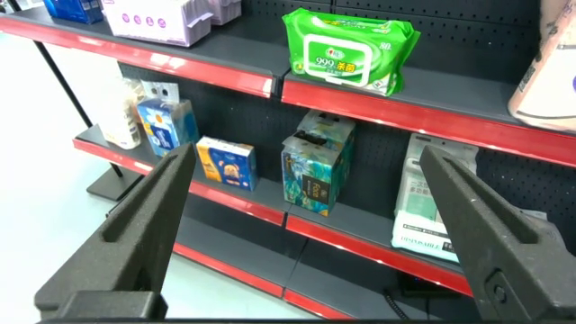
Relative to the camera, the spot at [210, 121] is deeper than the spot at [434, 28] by 0.38 meters.
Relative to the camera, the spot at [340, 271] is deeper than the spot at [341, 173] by 0.27 meters.
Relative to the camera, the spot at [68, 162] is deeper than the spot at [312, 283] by 0.48 meters.
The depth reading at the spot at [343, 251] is 1.08 meters.
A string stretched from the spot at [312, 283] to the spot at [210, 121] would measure 0.65 meters.
